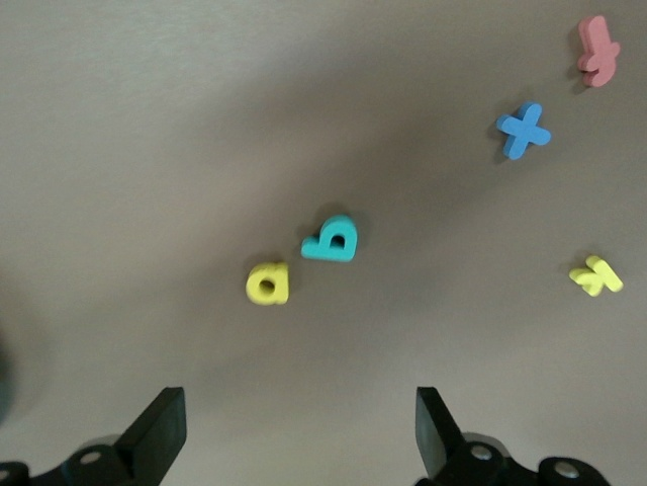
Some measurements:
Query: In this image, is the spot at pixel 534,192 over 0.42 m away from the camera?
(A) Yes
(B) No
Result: (B) No
